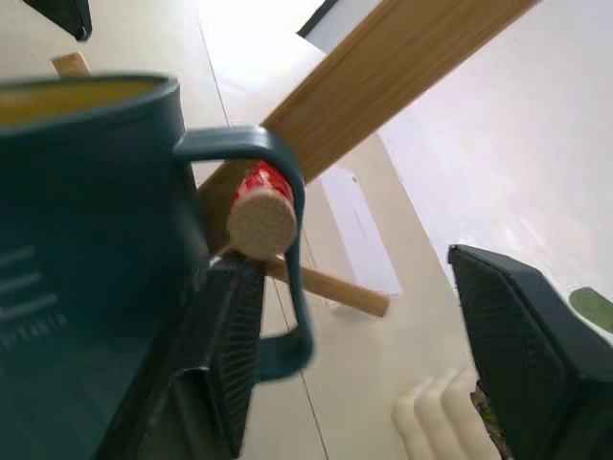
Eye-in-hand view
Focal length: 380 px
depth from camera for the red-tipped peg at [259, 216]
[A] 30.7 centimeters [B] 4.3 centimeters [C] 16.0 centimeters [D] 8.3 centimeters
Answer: [D] 8.3 centimeters
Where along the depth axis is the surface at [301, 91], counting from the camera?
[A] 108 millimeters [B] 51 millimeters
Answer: [A] 108 millimeters
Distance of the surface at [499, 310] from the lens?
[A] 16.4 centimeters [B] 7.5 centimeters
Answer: [B] 7.5 centimeters
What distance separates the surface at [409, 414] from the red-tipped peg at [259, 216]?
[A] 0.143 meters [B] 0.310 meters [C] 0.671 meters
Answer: [B] 0.310 meters
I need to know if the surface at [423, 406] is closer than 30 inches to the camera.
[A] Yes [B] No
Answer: [A] Yes
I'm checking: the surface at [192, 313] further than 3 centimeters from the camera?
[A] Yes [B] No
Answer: [A] Yes
